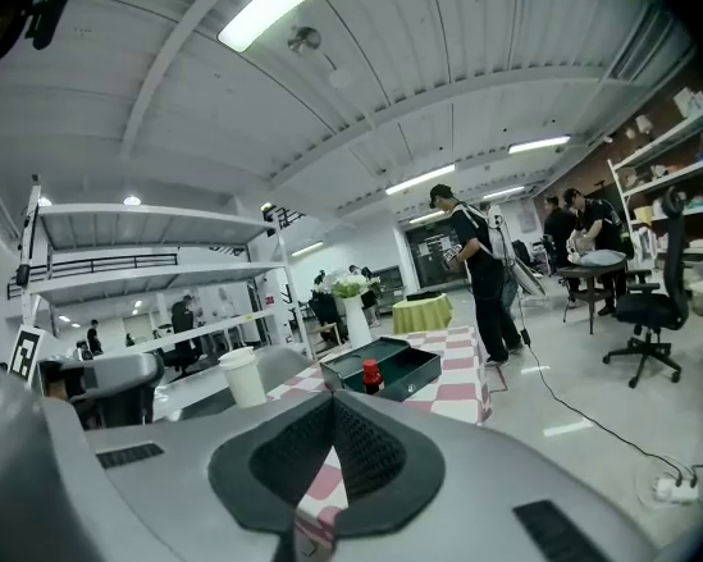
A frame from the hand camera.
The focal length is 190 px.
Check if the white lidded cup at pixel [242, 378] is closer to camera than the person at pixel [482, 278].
Yes
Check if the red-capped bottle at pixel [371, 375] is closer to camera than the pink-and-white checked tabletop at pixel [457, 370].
Yes
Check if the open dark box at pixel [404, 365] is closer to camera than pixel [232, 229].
Yes
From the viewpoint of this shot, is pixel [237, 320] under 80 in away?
Yes
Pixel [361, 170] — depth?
It's 317.9 cm away.
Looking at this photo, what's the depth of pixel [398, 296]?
Around 496.0 cm.
